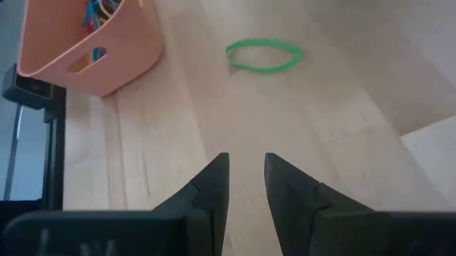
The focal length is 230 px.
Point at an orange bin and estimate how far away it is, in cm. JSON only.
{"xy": [58, 47], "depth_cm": 29.0}
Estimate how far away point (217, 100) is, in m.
0.225
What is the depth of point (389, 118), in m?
0.163
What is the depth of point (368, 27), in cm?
19.2
